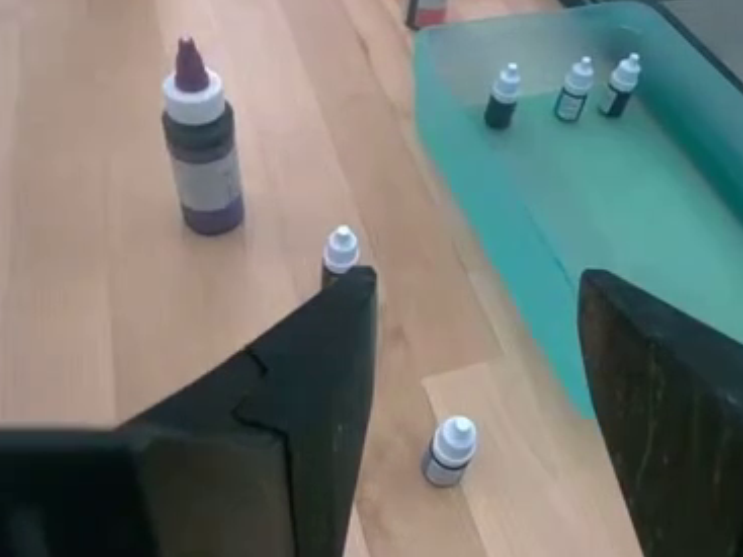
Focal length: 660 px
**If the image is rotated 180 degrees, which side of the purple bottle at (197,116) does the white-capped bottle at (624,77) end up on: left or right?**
left

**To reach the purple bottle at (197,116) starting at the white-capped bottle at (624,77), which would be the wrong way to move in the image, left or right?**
right

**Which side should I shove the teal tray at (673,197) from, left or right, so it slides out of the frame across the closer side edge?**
left

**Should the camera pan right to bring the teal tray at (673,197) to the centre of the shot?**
yes

